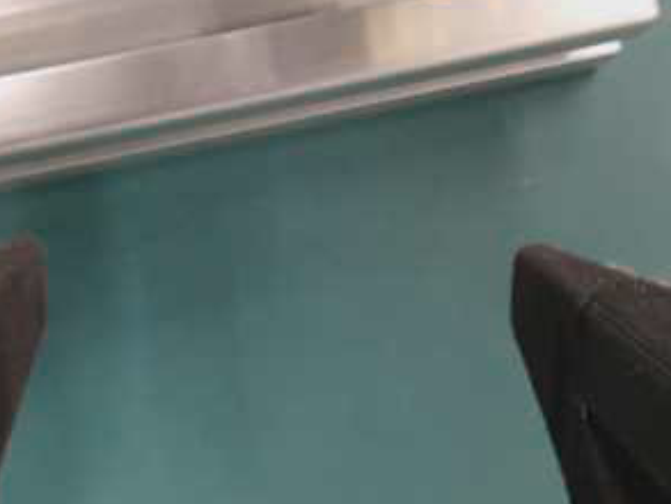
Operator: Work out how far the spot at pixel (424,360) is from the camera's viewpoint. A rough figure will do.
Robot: roughly 23 cm
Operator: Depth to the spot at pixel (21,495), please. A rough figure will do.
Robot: roughly 23 cm
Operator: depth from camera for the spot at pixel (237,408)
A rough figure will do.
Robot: roughly 23 cm
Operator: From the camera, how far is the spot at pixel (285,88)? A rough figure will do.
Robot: roughly 21 cm
